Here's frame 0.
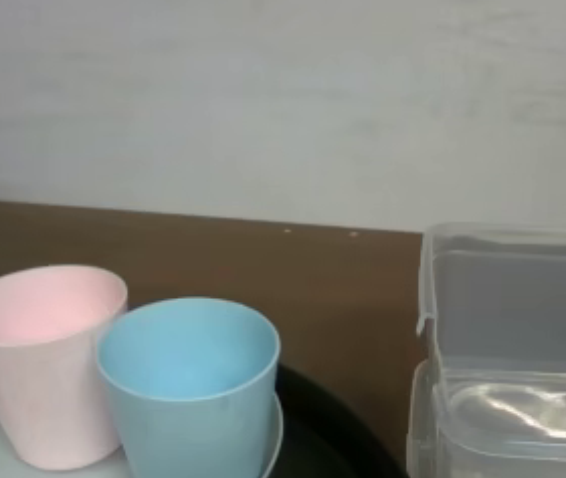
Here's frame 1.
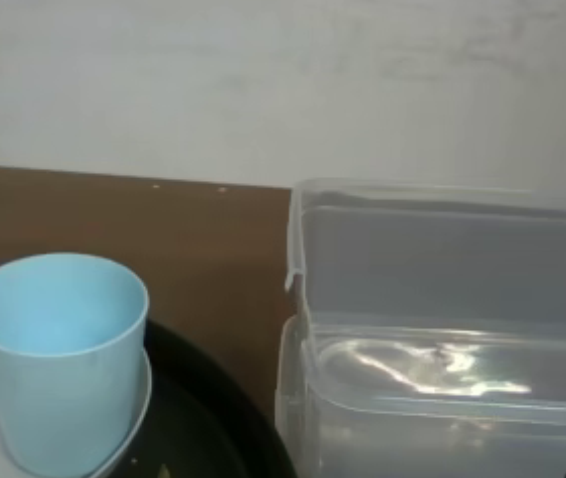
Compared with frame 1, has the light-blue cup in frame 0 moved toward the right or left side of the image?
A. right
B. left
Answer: A
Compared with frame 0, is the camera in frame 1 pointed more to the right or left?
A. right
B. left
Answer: A
